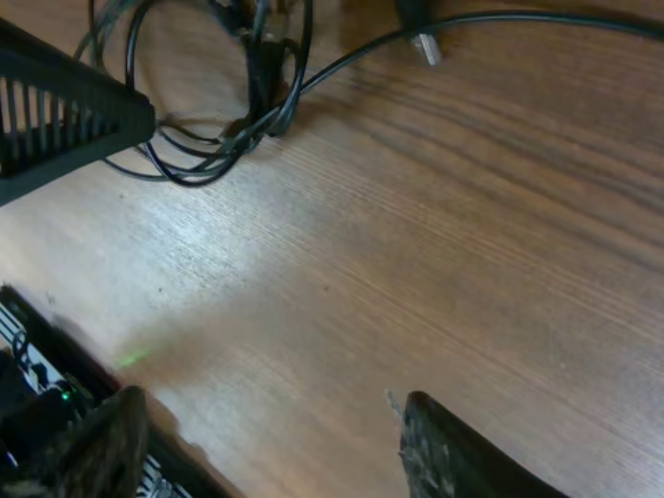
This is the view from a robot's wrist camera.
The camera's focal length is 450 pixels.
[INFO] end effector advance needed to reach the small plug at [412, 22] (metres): 0.140
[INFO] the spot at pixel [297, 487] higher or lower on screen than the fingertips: lower
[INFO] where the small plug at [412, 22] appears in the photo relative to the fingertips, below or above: above
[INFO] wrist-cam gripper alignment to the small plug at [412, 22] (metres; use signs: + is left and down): [-0.056, -0.079]
